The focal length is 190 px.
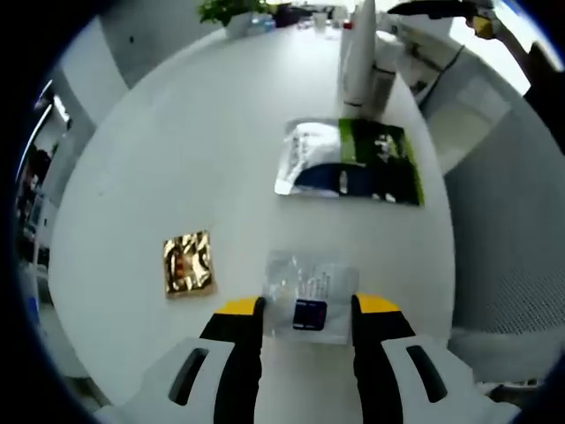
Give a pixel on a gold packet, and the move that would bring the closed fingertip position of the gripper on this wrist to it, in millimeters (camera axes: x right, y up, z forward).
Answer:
[188, 262], offset (-108, 6, 32)

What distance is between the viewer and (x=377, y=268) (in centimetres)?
14.9

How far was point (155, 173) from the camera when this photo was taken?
20.3 centimetres

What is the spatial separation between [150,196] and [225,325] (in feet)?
0.715

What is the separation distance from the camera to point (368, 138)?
0.200m

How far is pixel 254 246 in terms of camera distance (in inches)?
6.35

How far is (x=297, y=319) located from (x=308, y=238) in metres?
0.070

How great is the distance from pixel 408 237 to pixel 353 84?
16.9 centimetres

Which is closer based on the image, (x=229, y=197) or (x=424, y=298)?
(x=424, y=298)

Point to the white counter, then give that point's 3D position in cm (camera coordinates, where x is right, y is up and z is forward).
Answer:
(177, 150), at (-18.0, 9.6, 21.6)

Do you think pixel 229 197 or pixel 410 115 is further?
pixel 410 115

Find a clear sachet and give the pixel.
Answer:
[311,296]

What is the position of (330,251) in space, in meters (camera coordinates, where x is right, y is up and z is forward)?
(0.025, -0.029, 0.157)

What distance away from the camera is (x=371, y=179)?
0.179 m

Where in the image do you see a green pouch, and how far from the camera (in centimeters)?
[351,162], 18.7 centimeters

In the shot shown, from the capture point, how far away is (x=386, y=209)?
16.9cm

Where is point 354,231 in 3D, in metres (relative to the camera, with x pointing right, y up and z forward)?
(0.048, -0.013, 0.163)

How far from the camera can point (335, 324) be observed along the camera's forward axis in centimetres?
11.6

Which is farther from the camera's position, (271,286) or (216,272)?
(216,272)

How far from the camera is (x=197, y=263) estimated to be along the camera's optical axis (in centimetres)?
15.6

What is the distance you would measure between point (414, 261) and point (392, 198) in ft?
0.215
